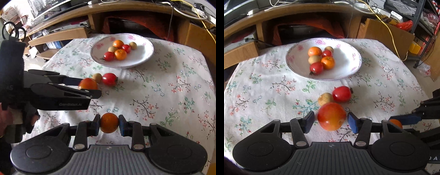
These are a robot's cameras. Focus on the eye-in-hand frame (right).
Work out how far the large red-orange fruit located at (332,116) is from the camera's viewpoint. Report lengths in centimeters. 12.5 centimeters
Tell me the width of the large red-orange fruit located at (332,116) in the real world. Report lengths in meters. 0.039 meters
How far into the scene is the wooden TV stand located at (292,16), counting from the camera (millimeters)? 319 millimeters
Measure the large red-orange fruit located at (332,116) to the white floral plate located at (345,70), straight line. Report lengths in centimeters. 14.0 centimeters
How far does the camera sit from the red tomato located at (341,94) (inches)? 6.9 inches
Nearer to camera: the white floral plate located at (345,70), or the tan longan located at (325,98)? the tan longan
